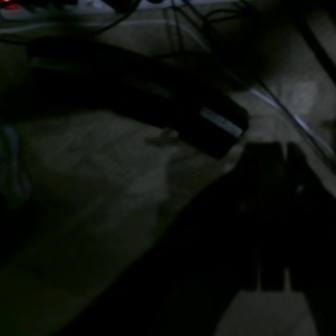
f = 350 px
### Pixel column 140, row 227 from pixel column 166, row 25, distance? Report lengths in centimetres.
~39.1 centimetres

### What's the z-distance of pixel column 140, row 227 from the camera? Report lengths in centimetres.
~74.6 centimetres

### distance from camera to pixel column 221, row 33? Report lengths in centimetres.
~55.2 centimetres

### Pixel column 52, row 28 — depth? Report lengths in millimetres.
~596 millimetres

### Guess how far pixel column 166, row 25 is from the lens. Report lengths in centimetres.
~57.2 centimetres

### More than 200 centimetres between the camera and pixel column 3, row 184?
nope

